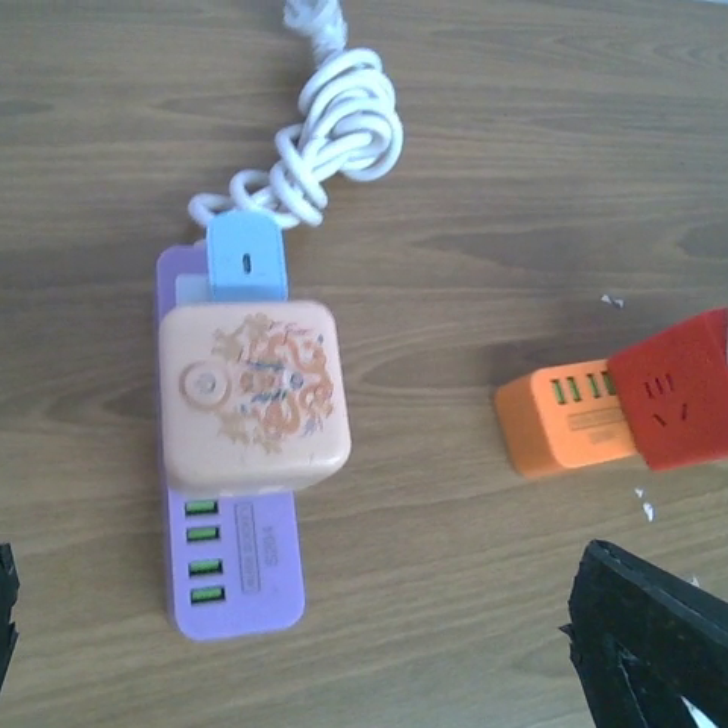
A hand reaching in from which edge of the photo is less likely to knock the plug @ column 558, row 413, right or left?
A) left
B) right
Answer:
A
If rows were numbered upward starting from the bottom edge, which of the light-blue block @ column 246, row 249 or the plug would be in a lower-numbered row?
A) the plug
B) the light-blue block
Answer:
A
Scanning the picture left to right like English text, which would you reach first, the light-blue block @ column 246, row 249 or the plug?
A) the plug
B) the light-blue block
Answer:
B
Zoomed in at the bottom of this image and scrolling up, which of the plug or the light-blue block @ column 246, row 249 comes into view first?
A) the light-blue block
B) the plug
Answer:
B
